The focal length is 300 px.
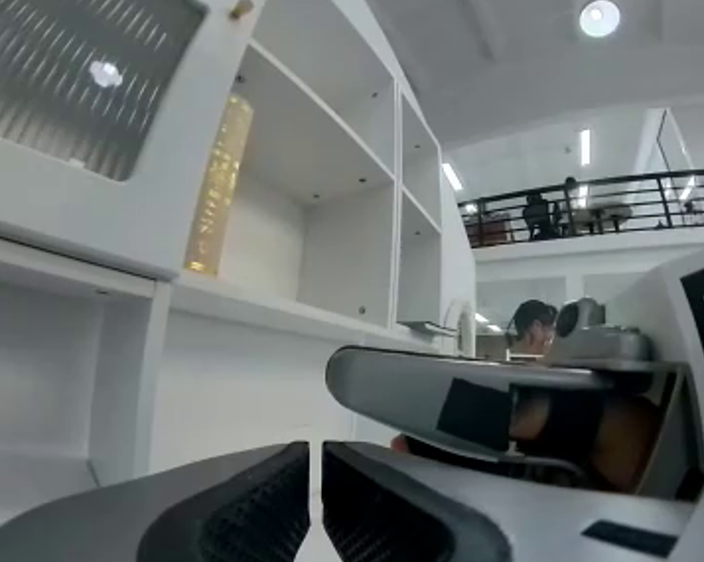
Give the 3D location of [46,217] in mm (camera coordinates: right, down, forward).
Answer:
(-200, -45, 137)

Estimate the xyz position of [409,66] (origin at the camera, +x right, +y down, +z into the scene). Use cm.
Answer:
(90.6, -316.6, 390.6)

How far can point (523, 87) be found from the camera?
3741mm

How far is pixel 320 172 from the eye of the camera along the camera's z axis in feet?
1.939

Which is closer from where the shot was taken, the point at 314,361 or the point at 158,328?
the point at 158,328

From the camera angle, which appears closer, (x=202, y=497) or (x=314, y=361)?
(x=202, y=497)

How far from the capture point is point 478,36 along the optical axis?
10.993 feet

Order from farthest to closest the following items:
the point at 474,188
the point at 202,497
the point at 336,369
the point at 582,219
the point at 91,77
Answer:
the point at 474,188, the point at 582,219, the point at 91,77, the point at 336,369, the point at 202,497

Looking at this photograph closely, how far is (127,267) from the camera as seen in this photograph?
0.625 feet

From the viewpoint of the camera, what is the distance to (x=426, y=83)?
4109mm

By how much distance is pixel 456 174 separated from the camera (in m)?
5.034

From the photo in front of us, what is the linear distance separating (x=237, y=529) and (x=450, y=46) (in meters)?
5.062

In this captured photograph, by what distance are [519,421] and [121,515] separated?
0.115m

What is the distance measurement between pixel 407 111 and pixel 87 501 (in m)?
0.919

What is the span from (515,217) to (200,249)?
180.93 inches

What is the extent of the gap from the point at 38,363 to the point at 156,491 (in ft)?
1.332

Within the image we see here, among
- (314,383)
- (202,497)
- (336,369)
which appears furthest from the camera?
(314,383)

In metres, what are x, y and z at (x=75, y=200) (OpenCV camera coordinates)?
(-0.189, -0.060, 0.153)

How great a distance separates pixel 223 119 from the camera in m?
0.295

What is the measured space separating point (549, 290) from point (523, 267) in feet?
1.315

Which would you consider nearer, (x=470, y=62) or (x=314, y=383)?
(x=314, y=383)

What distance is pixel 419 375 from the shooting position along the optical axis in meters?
0.096

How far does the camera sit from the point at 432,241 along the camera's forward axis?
838mm
